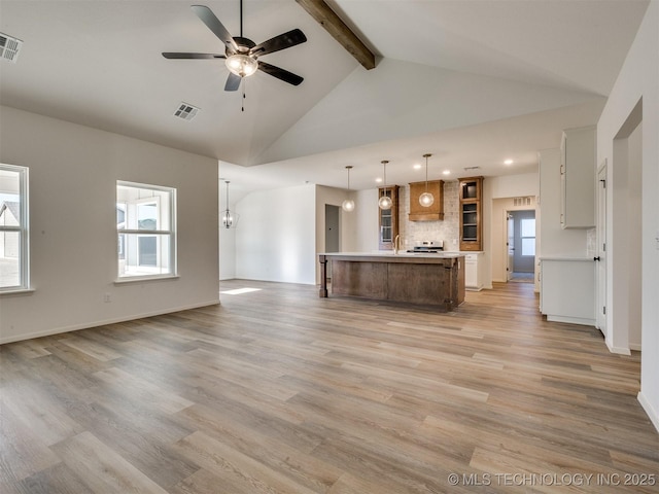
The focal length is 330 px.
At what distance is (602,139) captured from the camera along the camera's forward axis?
3883 mm

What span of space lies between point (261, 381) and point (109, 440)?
1.07 metres

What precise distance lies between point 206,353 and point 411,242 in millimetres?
6716

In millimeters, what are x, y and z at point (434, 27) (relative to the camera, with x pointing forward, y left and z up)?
(3387, -1080, 2271)

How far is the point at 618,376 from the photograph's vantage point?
2781 millimetres

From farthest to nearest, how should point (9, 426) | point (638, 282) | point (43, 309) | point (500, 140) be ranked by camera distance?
point (500, 140)
point (43, 309)
point (638, 282)
point (9, 426)

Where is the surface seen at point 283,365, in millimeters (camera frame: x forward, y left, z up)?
(3061, 428, -1110)

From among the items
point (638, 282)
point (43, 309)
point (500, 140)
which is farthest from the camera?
point (500, 140)

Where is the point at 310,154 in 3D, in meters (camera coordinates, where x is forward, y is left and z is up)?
(5.79, 0.34, 1.63)

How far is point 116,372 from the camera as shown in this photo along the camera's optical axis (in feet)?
9.71

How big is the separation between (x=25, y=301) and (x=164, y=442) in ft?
11.5

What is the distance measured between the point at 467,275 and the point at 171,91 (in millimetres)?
6912

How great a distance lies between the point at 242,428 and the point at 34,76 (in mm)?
4265

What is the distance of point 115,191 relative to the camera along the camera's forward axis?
15.8 ft

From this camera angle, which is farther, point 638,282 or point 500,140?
point 500,140

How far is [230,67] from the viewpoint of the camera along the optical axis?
115 inches

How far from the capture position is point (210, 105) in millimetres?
4750

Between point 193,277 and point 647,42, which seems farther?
point 193,277

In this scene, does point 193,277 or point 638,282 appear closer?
point 638,282

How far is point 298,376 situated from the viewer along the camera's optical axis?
2.82 m

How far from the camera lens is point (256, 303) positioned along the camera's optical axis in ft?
20.5

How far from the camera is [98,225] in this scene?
15.2ft

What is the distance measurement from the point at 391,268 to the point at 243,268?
595cm
